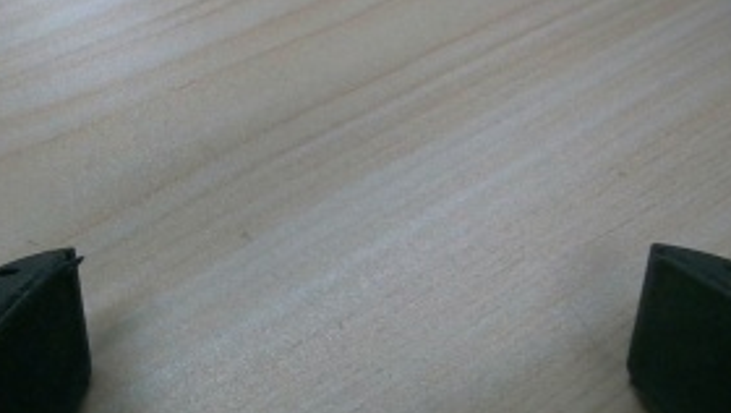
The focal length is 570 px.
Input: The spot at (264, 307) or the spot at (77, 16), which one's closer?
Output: the spot at (264, 307)
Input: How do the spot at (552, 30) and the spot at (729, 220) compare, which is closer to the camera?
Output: the spot at (729, 220)
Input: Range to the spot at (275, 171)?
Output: 116 mm
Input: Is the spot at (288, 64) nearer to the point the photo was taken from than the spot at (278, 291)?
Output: no
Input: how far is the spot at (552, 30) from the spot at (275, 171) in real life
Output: 76 mm
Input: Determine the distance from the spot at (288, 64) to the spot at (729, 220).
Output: 97 mm
